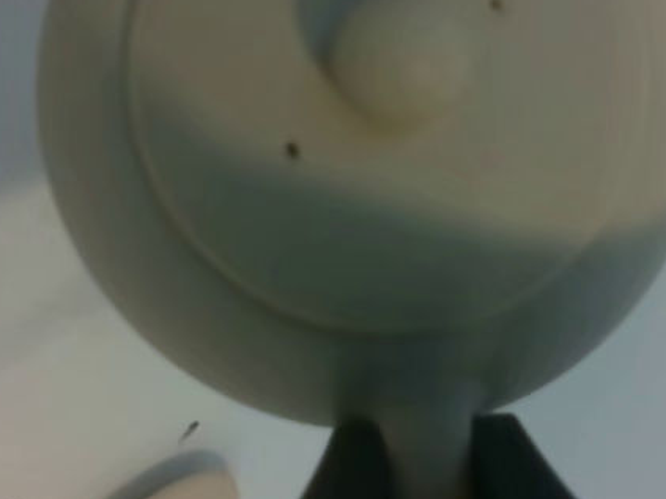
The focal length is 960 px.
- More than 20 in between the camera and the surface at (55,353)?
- no
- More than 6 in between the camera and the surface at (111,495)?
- yes
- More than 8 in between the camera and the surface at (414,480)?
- no
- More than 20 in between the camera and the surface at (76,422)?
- no
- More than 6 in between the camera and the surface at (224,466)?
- yes
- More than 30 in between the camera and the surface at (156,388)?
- no
